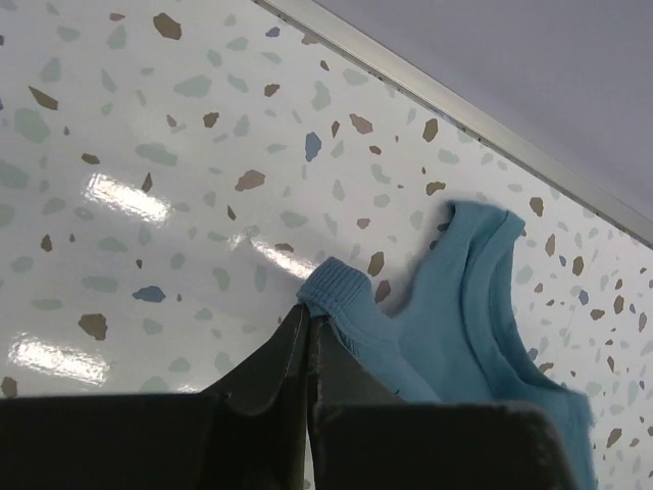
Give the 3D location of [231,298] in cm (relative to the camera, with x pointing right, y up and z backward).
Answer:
(-7.3, -3.6, -28.3)

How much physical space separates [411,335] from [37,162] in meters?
0.286

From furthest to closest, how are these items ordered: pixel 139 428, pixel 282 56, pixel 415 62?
1. pixel 415 62
2. pixel 282 56
3. pixel 139 428

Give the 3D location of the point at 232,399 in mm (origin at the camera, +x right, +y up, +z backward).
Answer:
(-17, -26, -68)

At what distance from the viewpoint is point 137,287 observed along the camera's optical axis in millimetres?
264

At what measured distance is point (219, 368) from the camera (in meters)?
0.283

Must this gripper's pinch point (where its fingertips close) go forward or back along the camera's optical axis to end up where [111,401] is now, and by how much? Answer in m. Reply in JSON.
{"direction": "back", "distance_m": 0.115}

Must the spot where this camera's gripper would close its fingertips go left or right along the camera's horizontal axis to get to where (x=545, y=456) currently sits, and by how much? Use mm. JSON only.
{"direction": "right", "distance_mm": 25}

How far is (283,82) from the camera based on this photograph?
0.288 metres

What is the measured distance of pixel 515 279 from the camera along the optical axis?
0.360 meters

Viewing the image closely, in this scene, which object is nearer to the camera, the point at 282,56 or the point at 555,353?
the point at 282,56

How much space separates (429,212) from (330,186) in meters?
0.088

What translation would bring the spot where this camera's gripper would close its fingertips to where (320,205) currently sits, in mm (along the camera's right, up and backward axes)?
(-1, 56, -152)

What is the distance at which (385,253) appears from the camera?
319 mm

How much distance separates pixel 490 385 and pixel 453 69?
0.875ft

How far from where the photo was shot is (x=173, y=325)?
0.892 feet

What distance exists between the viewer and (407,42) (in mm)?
303

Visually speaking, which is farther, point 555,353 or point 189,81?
point 555,353

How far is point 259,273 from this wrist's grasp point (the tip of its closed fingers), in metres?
0.148

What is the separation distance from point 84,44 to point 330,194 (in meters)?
0.186

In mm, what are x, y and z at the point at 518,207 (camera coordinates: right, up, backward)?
(168, 37, -358)

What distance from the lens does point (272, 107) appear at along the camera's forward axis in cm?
28.6

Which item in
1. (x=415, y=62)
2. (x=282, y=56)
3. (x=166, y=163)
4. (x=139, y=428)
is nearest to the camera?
(x=139, y=428)

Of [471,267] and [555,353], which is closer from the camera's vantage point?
[471,267]

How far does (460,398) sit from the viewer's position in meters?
0.340

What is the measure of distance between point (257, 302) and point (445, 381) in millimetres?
173

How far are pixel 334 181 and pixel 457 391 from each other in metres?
0.207
